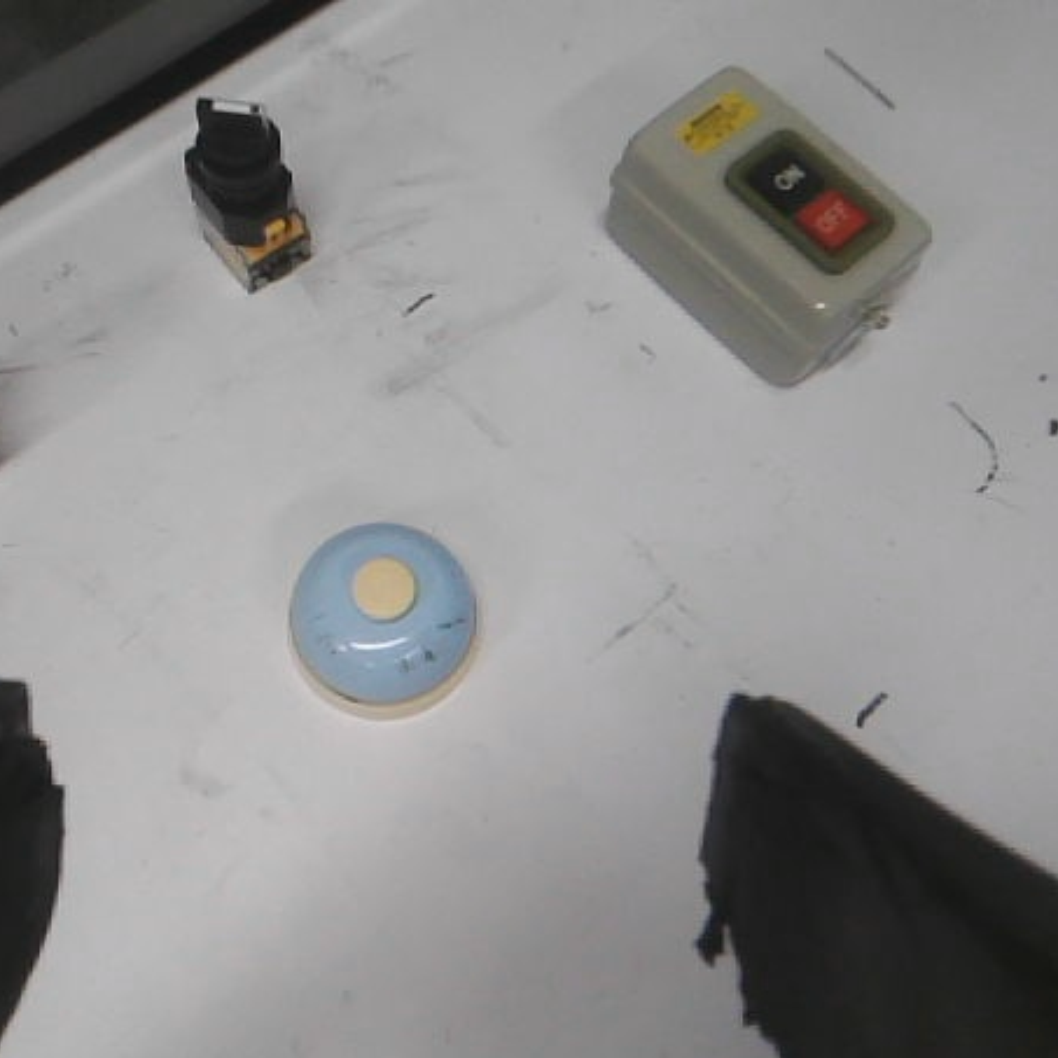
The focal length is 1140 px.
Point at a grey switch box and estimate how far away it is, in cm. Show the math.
Pixel: (781, 244)
Opposite edges: (650, 122), (872, 325)
Span in the image = √((872 − 650)² + (325 − 122)²) = 301 px
Real span ≈ 10.4 cm
Depth = focal length × real span ÷ span in the image = 1140 × 10.4 ÷ 301 = 39.4 cm
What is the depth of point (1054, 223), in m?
0.445
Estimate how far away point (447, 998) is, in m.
0.339
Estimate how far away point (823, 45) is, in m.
0.477
